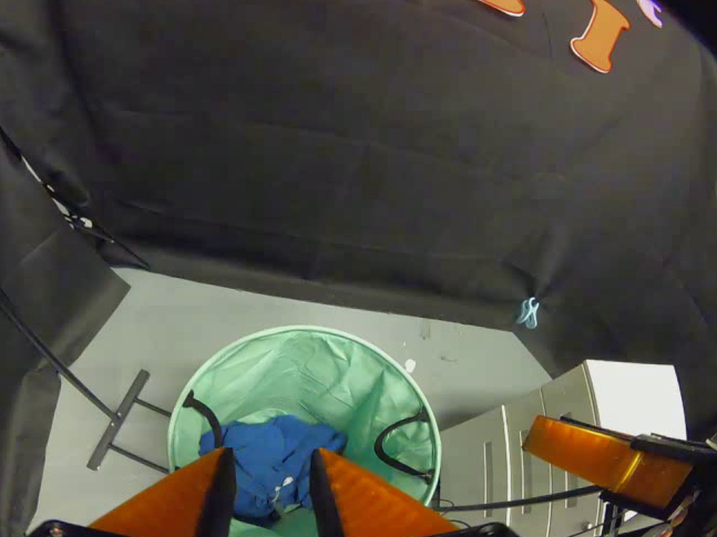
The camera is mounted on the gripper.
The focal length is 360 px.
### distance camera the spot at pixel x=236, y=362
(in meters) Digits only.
0.47

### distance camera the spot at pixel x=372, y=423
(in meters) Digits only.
0.56

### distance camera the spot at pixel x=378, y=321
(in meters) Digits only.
1.21

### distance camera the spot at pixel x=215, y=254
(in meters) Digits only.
0.96

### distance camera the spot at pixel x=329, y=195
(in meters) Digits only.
0.83

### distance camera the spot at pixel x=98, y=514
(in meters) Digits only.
0.45

